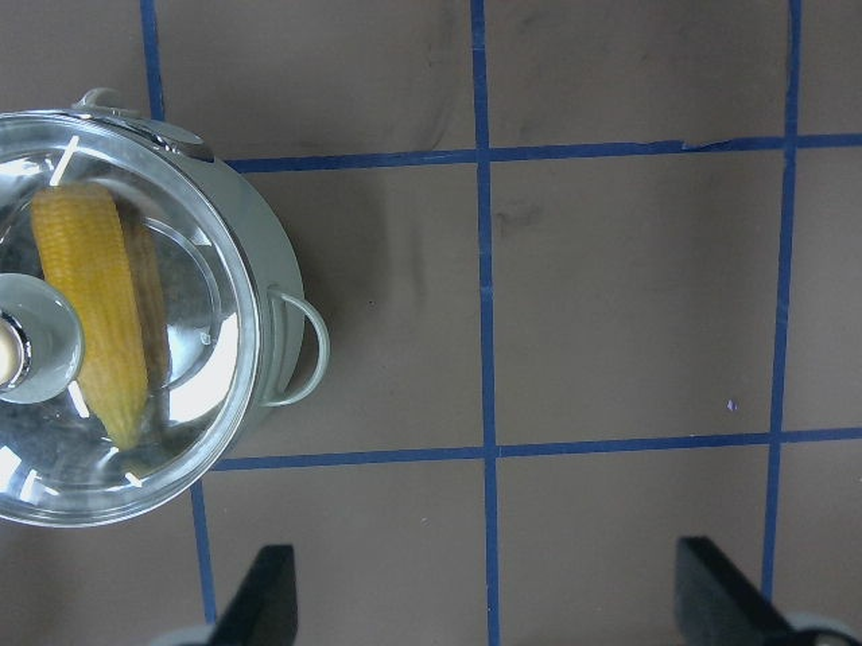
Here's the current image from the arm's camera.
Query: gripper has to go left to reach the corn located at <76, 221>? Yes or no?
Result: yes
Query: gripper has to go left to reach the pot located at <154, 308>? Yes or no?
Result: yes
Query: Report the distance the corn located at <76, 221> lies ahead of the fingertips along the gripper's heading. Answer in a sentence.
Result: The approach-axis offset between the TCP and the corn located at <76, 221> is 236 millimeters.
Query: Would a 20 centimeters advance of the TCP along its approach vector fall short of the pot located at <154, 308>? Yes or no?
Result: yes
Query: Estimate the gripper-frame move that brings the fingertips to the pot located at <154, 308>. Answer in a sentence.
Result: Move the gripper 203 millimeters left, 43 millimeters up and 268 millimeters forward.
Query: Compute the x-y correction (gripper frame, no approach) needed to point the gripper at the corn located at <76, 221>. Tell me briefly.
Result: Shift 235 millimeters left and 100 millimeters up.
